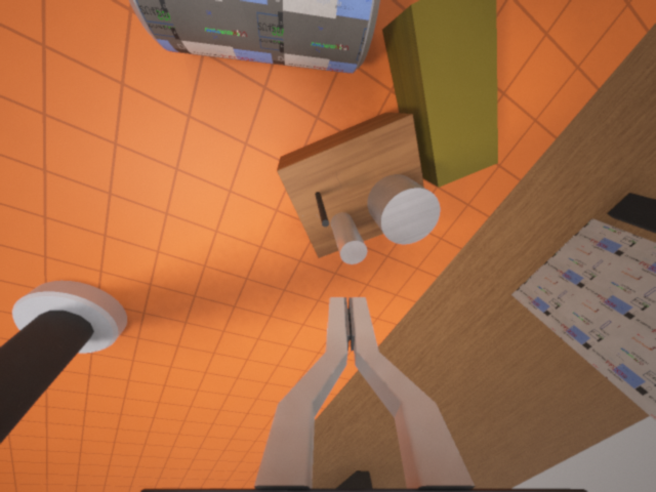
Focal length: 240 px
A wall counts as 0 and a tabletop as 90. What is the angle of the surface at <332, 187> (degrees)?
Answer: 90
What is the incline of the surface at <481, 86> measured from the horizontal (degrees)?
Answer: 0
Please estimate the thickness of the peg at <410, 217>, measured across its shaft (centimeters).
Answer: 4
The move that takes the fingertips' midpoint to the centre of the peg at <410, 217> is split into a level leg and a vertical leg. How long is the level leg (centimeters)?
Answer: 6
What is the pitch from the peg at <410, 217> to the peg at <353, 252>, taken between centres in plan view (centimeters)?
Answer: 4
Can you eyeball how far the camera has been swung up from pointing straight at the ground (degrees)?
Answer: 31
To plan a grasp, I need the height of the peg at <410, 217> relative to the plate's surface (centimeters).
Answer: 3
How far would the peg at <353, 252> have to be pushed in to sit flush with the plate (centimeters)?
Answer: 5
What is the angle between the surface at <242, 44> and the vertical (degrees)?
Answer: 31
